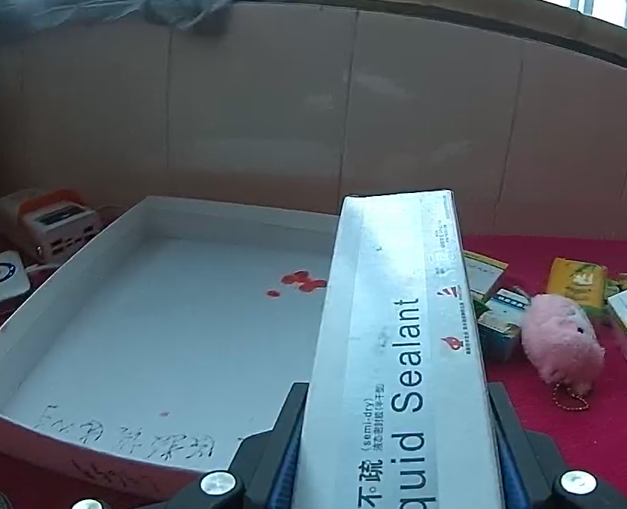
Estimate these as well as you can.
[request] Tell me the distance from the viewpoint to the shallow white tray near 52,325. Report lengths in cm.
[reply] about 29.1 cm
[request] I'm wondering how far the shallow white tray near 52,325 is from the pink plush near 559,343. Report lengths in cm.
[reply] about 34.9 cm
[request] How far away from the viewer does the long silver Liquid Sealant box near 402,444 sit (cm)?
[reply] about 8.9 cm
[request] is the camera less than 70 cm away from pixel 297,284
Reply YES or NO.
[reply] YES
